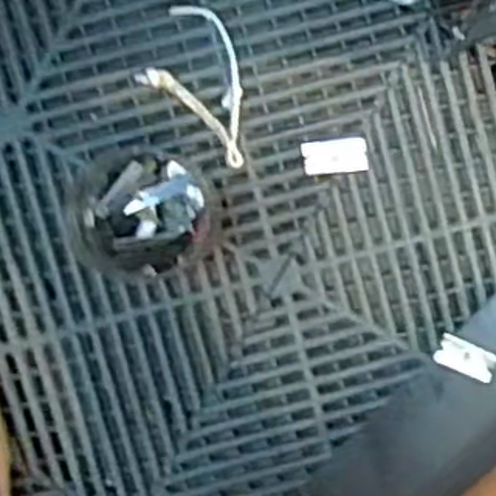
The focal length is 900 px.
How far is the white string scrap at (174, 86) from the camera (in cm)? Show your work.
Opposite edges: (139, 71), (242, 167)
Physical span: about 9.2 cm
Span in the image = sqrt((242 - 139)^2 + (167 - 71)^2) = 141 px
Distance = focal length * physical span / span in the image = 900 * 9.2 / 141 = 58.7 cm
